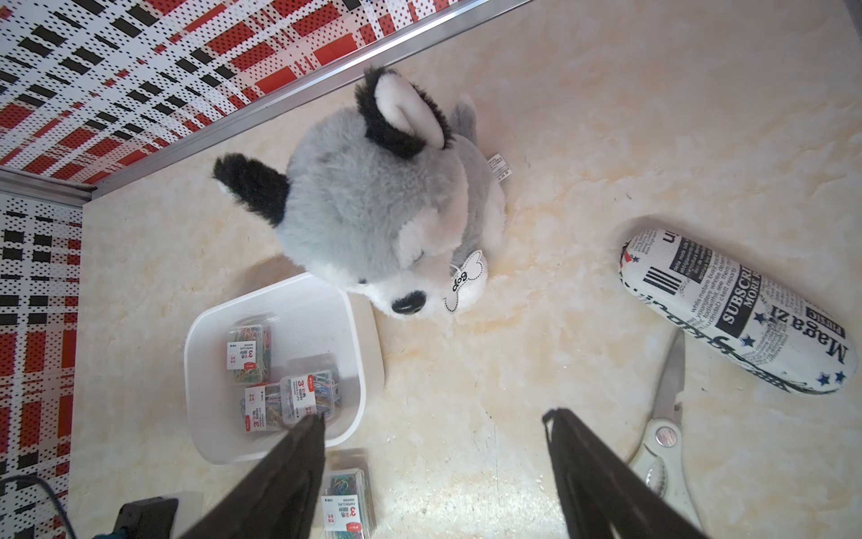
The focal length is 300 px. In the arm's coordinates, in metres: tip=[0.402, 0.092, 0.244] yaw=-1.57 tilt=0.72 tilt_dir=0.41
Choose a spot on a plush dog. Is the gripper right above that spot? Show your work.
Plush dog: at (381, 208)
Where the gripper would land: (510, 362)
Offset right in the image ≈ -0.034 m
Offset up in the image ≈ 0.082 m
Image right, in the arm's axes = (cos(yaw), sin(yaw)) = (cos(-1.57), sin(-1.57)) = (0.001, -1.000)
Image up, in the arm's axes = (-sin(yaw), cos(yaw)) = (1.000, 0.001)
Move = offset right · image right + offset up · image up = -0.034 · (0.001, -1.000) + 0.082 · (1.000, 0.001) = (0.082, 0.034) m
Goal = tip + move = (0.402, 0.092) + (0.082, 0.034) = (0.484, 0.126) m
Length of the move = √(0.082² + 0.034²) = 0.089 m
Lined up (within 0.02 m)? 0.089 ≥ 0.02, so no
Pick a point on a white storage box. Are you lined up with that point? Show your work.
White storage box: at (324, 326)
Where the gripper would land: (510, 362)
Offset right in the image ≈ -0.230 m
Offset up in the image ≈ 0.031 m
Image right, in the arm's axes = (cos(yaw), sin(yaw)) = (cos(-1.57), sin(-1.57)) = (0.001, -1.000)
Image up, in the arm's axes = (-sin(yaw), cos(yaw)) = (1.000, 0.001)
Move = offset right · image right + offset up · image up = -0.230 · (0.001, -1.000) + 0.031 · (1.000, 0.001) = (0.031, 0.230) m
Goal = tip + move = (0.402, 0.092) + (0.031, 0.230) = (0.433, 0.322) m
Length of the move = √(0.031² + 0.230²) = 0.232 m
Lined up (within 0.02 m)? 0.232 ≥ 0.02, so no
